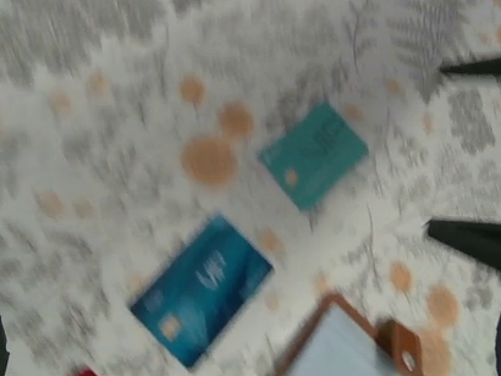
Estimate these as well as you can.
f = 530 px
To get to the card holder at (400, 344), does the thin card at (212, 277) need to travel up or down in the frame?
down
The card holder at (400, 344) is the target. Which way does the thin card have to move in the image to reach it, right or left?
right
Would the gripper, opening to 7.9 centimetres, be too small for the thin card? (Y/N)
N.
